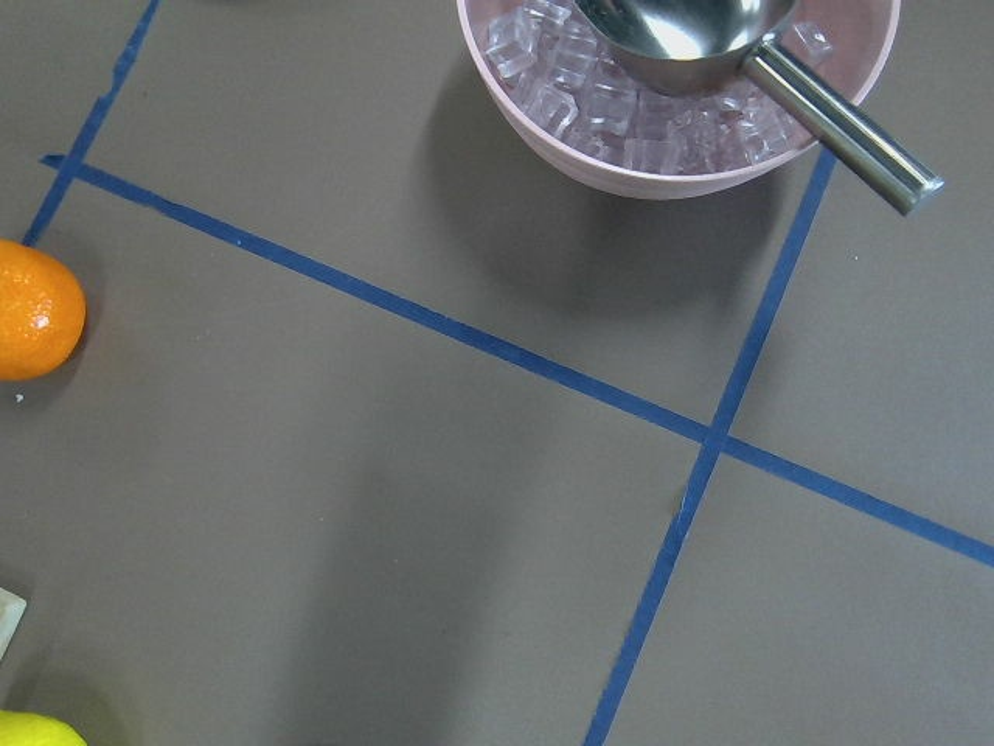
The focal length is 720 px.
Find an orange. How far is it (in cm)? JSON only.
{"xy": [42, 302], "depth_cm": 37.0}
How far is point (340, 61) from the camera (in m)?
0.42
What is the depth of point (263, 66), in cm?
42.2
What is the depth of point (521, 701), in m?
0.37
